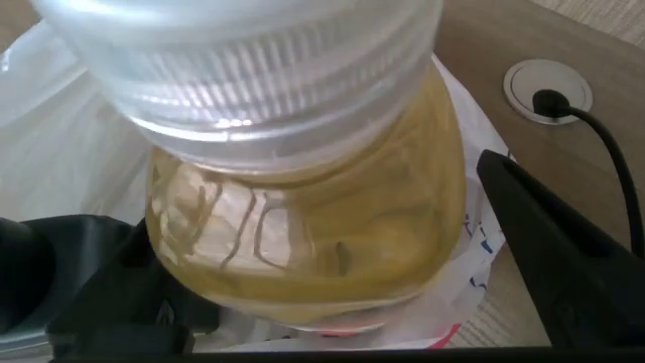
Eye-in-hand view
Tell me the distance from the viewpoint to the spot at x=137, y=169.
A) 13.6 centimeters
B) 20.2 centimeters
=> B)
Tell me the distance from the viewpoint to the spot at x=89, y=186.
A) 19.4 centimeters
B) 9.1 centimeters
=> A)
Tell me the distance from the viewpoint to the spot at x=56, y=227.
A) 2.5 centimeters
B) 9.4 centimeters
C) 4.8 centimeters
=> B)
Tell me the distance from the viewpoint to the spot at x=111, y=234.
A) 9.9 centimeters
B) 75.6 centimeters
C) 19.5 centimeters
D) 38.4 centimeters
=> A)
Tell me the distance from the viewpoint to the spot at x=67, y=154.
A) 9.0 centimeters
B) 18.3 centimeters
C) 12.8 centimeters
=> B)
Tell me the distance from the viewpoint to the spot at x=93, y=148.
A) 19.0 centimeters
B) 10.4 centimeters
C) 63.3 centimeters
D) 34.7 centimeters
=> A)
